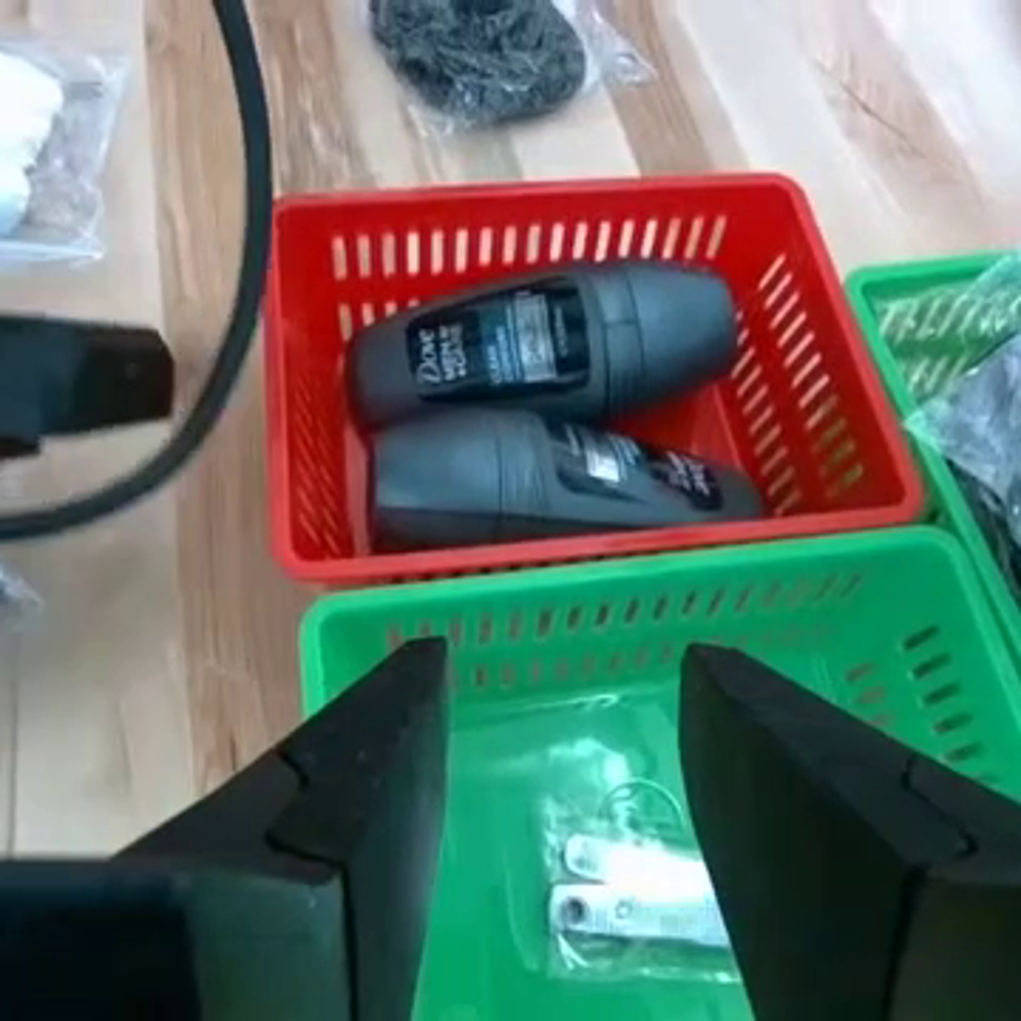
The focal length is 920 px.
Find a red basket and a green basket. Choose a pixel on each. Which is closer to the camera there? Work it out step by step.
Red basket: at (378, 250), depth ≈ 26.2 cm
Green basket: at (852, 608), depth ≈ 23.3 cm
Depths: 23.3 < 26.2
Closer to the camera: green basket
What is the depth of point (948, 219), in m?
0.341
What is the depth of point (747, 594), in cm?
21.9
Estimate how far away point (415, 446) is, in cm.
23.0
